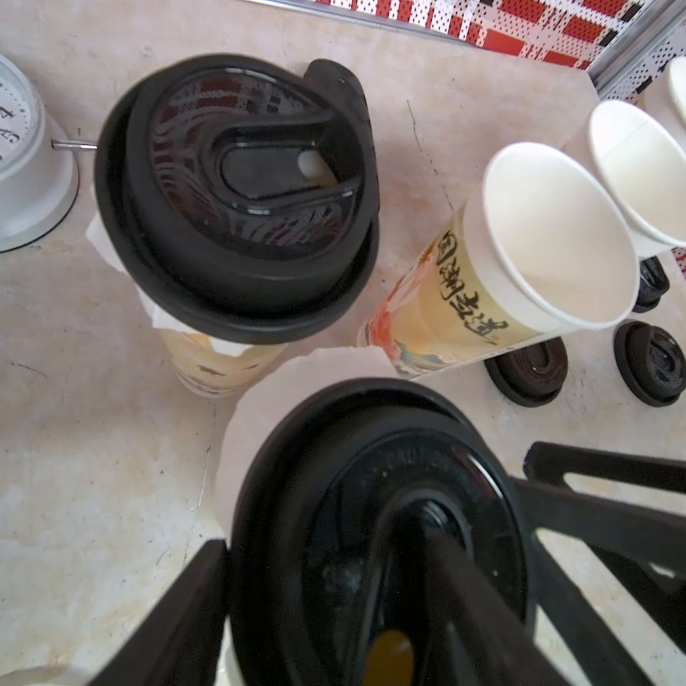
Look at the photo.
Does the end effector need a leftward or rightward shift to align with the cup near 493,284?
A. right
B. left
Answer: A. right
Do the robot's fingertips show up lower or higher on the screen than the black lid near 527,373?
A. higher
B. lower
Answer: B. lower
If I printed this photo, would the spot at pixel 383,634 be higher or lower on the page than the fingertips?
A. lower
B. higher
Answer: A. lower
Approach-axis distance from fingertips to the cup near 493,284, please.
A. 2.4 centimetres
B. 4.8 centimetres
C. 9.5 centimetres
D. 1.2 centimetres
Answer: C. 9.5 centimetres
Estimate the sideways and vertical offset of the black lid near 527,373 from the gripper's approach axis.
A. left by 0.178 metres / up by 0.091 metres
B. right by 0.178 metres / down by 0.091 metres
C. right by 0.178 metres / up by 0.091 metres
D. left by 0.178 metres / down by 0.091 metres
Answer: B. right by 0.178 metres / down by 0.091 metres
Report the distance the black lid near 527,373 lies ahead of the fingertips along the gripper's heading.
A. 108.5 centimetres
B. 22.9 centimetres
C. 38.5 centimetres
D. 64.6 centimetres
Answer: B. 22.9 centimetres
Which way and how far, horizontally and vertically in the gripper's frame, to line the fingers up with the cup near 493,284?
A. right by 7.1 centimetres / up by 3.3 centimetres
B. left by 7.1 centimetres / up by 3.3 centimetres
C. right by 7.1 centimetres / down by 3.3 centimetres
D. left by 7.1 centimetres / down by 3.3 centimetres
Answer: A. right by 7.1 centimetres / up by 3.3 centimetres
